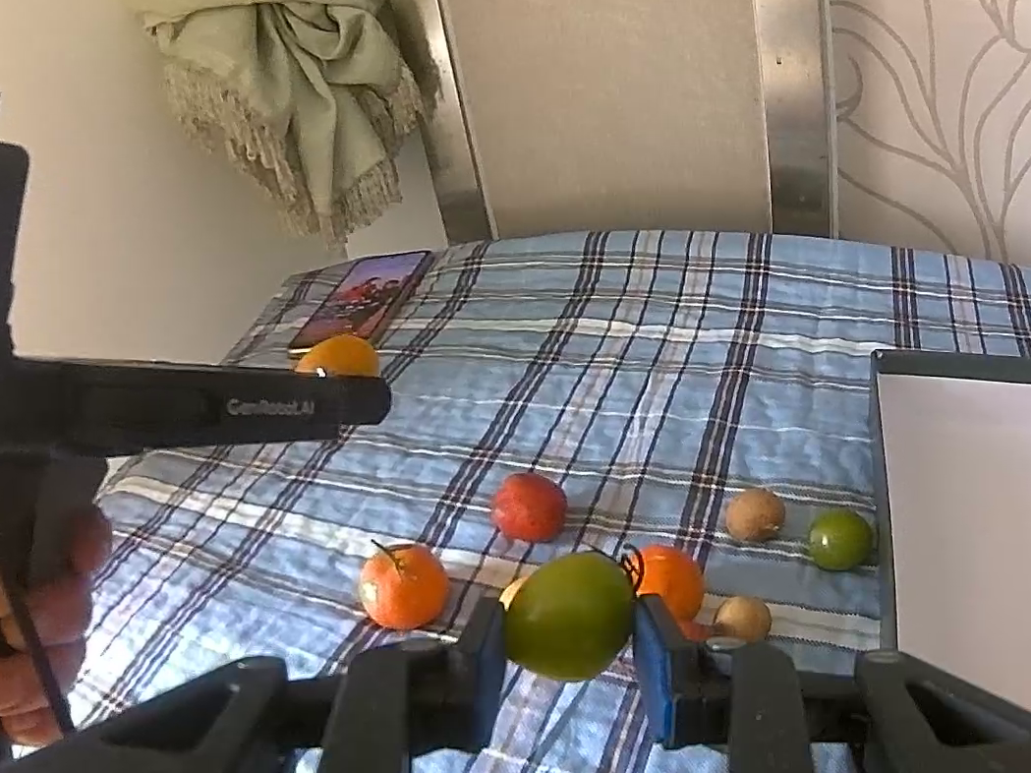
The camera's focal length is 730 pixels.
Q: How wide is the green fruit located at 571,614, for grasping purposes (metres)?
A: Best guess: 0.022 m.
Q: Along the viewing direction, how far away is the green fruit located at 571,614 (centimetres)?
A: The depth is 12.9 cm.
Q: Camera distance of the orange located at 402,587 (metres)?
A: Its depth is about 0.300 m.
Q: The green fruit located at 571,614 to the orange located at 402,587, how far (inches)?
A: I get 7.4 in.
